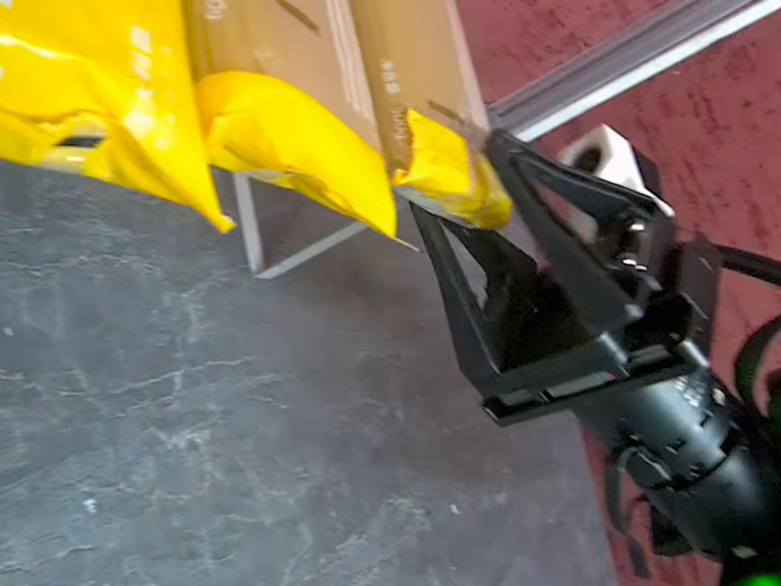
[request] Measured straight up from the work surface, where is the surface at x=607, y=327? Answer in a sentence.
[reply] Its height is 8.3 in.
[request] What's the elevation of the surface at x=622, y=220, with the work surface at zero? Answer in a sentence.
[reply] Its height is 8.7 in.
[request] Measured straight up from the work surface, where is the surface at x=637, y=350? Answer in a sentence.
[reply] Its height is 8.5 in.
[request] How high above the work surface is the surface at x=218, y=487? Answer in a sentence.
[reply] Its height is 0.0 in.
